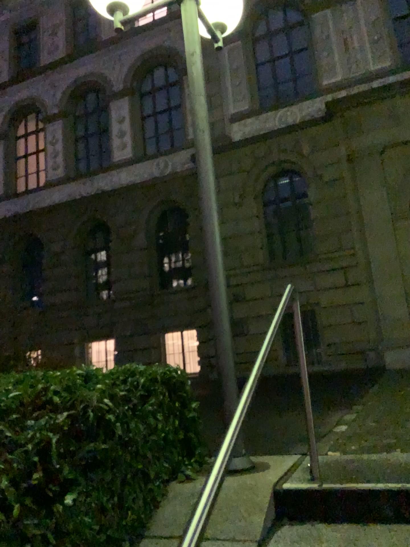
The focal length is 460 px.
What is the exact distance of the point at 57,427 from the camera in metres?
2.03

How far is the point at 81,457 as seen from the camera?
199 cm

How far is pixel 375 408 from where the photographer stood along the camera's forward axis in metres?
3.84

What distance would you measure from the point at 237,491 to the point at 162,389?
2.46 feet

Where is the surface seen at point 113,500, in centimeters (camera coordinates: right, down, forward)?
(-40, 102, 201)

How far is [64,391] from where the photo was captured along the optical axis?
231 centimetres

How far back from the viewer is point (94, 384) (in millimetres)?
2457

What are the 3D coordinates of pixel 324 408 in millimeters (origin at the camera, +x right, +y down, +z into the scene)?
(1092, 1272, 4156)

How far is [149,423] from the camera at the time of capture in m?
2.42

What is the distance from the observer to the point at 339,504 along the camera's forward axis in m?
2.10

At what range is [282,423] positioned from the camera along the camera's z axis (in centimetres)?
382

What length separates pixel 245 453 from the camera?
301 centimetres

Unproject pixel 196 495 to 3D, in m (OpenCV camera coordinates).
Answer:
(-0.04, 1.14, 2.29)

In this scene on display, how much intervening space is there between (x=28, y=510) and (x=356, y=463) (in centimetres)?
161
